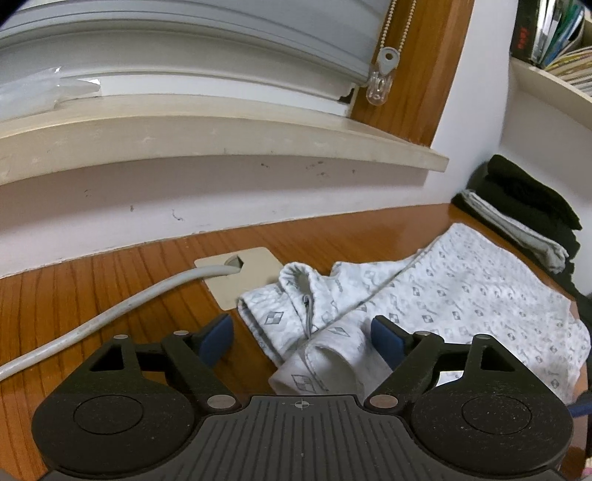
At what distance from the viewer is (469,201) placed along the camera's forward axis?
0.61 meters

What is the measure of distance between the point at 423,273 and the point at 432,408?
0.22 meters

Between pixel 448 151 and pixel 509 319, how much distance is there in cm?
37.7

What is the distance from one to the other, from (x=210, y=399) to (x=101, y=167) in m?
0.17

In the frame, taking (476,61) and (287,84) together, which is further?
(476,61)

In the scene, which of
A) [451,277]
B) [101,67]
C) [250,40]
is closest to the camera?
[101,67]

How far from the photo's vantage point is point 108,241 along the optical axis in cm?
17.7

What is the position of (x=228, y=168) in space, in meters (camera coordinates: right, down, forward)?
(-0.063, -0.069, 0.217)

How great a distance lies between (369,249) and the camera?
0.979 feet

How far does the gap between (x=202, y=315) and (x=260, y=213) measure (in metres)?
0.13

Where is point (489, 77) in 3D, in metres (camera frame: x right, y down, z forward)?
(0.423, -0.397, 0.431)

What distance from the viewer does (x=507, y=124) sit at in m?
0.69

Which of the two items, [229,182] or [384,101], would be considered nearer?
[229,182]

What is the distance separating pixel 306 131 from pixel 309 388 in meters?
0.17

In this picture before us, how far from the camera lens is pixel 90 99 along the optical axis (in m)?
0.14

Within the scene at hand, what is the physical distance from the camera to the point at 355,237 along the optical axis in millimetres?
313

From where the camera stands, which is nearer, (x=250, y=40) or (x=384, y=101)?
(x=250, y=40)

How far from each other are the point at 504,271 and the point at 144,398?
0.42m

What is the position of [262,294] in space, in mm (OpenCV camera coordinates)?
(-26, 27, 172)

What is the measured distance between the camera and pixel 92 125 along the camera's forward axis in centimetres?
9.8

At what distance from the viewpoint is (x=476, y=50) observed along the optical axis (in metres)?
0.34

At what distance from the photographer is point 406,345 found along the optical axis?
0.10m

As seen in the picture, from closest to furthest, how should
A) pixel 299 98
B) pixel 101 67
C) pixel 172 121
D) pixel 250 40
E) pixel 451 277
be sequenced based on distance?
pixel 172 121 → pixel 101 67 → pixel 250 40 → pixel 451 277 → pixel 299 98
